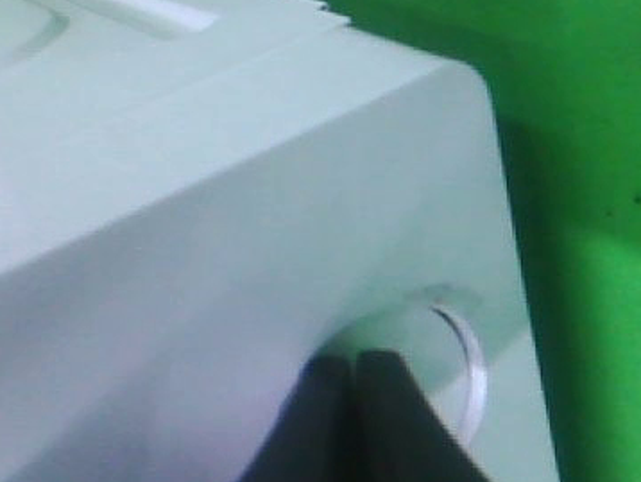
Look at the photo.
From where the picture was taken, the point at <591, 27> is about 5in away.
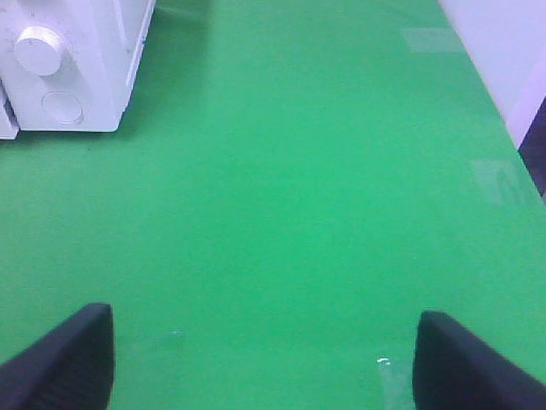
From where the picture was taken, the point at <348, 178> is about 19in away.
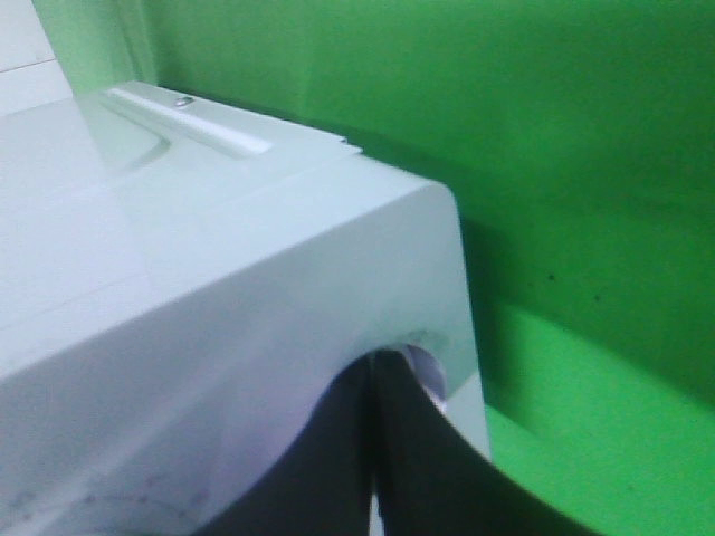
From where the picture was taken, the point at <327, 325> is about 4in away.
